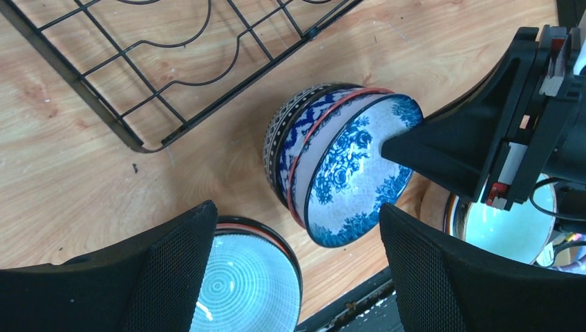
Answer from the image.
Measured from the camera, is pixel (413, 289) farther than pixel (484, 108)? (Y/N)
N
Would you say pixel (213, 97) lies more than 400mm from where the camera is? (Y/N)
N
Pixel (247, 214) — depth? Roughly is fine.
281mm
At what distance from the camera does pixel (206, 252) appear? Roughly is fine.
134mm
